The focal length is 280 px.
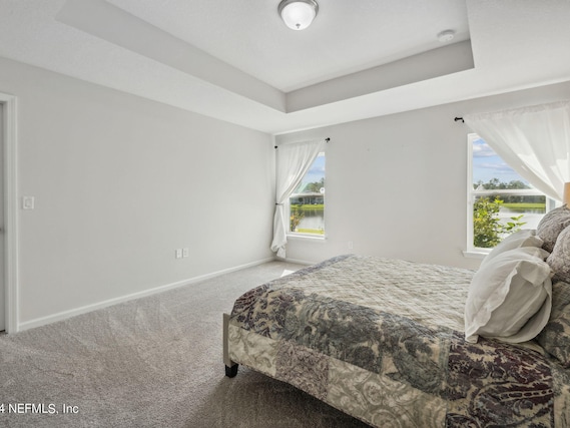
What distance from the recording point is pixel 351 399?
4.48 feet

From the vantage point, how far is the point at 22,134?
8.61 feet

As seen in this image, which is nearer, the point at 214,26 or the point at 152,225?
the point at 214,26

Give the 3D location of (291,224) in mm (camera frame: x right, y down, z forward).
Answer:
(120, 195, 5499)

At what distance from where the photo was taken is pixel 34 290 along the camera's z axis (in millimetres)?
2724

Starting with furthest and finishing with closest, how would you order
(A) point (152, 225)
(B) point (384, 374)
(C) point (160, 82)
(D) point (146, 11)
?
1. (A) point (152, 225)
2. (C) point (160, 82)
3. (D) point (146, 11)
4. (B) point (384, 374)

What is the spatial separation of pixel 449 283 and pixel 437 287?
0.15 m

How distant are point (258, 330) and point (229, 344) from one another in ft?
0.92

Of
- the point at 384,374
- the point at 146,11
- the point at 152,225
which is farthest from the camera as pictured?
the point at 152,225

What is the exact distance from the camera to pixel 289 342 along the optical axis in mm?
1612

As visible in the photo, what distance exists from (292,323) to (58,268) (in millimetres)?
2618

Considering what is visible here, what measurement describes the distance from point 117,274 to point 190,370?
186 cm

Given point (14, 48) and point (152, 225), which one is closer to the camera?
point (14, 48)

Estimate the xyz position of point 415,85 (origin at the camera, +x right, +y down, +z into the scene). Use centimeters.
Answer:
(143, -141, 311)

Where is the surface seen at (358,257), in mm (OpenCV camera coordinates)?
(737, 433, 2848)

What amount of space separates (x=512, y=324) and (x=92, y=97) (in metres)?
3.93

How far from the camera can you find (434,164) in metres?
3.79

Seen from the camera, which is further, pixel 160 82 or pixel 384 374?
pixel 160 82

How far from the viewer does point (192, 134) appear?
4060 mm

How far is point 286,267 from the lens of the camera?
4961mm

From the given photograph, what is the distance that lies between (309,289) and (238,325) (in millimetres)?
507

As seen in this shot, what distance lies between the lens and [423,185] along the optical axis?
389 centimetres

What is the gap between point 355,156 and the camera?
4.49 metres
